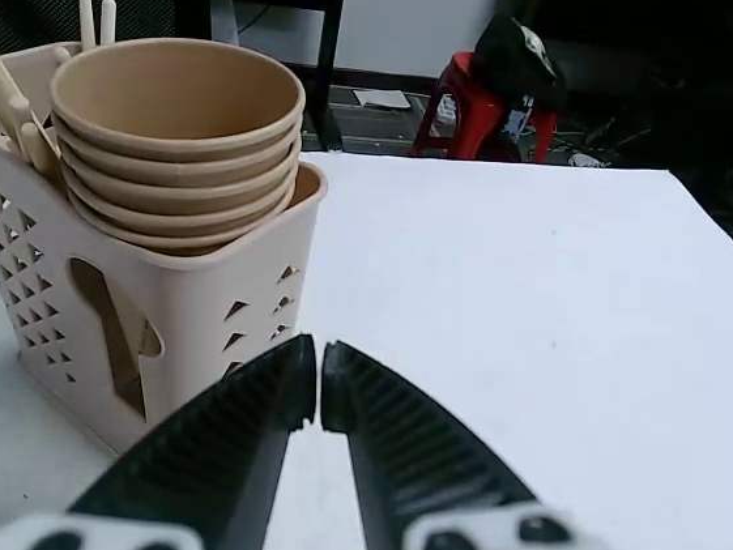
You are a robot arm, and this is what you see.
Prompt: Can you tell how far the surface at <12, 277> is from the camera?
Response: 23.4 centimetres.

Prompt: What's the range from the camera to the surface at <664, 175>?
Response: 52.8 centimetres.

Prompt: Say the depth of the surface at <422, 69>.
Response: 168.4 centimetres.

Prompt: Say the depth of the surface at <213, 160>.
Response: 15.2 centimetres.

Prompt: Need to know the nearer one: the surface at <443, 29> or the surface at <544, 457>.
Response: The surface at <544, 457>.

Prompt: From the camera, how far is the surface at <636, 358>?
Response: 37.3 centimetres.

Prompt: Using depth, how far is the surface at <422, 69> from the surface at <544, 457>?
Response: 152.8 centimetres.

